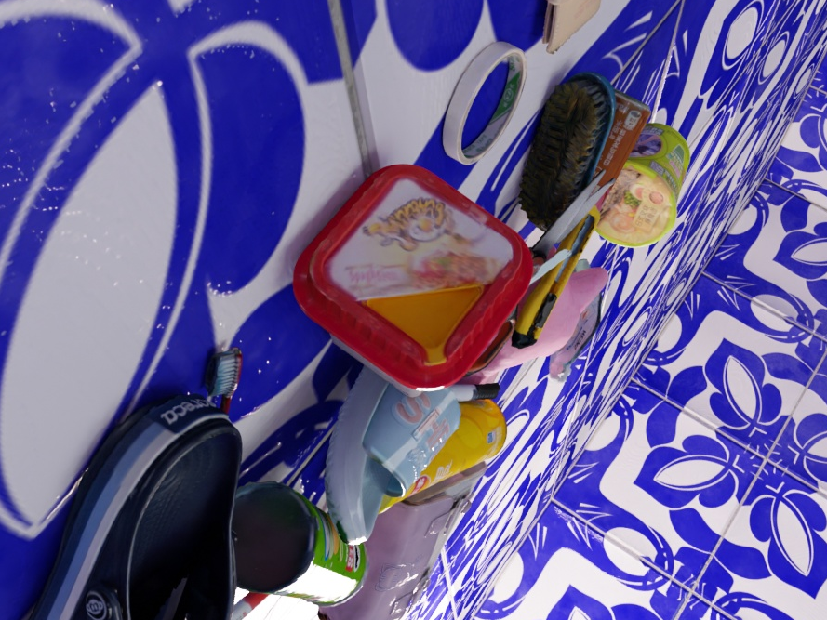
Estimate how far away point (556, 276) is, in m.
0.781
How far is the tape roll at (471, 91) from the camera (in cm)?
58.6
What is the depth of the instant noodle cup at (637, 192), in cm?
97.3
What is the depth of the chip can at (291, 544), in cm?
63.7
